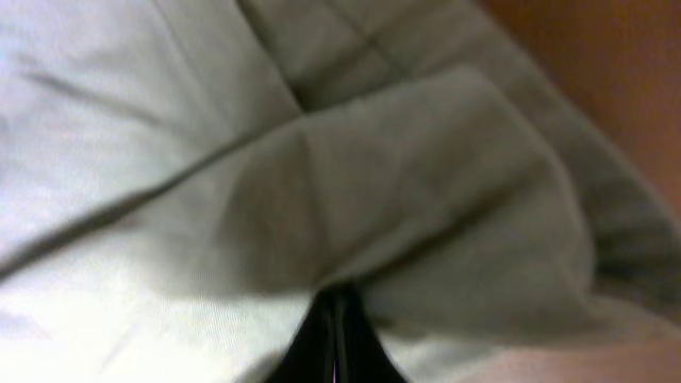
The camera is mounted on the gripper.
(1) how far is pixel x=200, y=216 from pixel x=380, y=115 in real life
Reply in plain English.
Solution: That's roughly 6.2 centimetres.
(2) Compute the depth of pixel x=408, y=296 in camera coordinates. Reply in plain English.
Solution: 10.1 centimetres.
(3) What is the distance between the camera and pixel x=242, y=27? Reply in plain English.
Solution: It's 9.0 centimetres away.
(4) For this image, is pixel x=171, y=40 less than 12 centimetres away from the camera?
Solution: yes
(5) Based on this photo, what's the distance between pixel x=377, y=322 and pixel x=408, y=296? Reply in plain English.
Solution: About 1.2 centimetres apart.
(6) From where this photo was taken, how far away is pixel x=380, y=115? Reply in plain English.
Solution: 9.4 centimetres.
